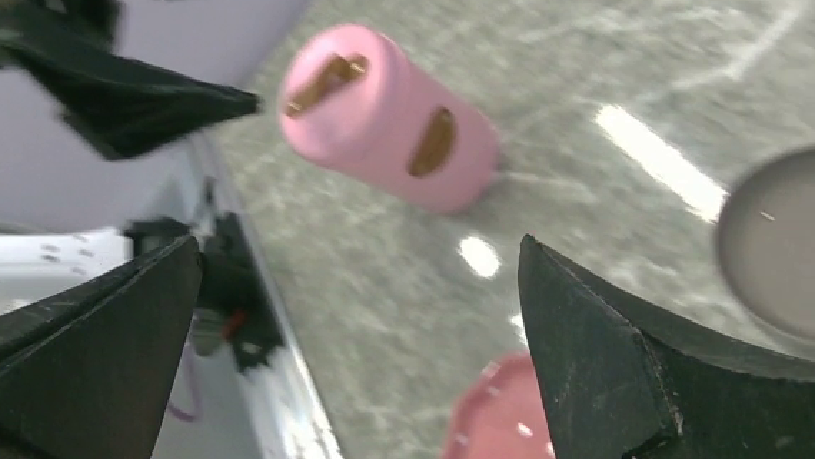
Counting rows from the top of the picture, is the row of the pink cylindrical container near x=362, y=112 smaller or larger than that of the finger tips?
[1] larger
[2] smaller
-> 2
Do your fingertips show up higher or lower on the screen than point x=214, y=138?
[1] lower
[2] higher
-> 1
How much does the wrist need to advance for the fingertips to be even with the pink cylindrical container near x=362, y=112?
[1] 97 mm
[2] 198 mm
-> 2
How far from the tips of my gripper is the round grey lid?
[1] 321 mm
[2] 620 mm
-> 1
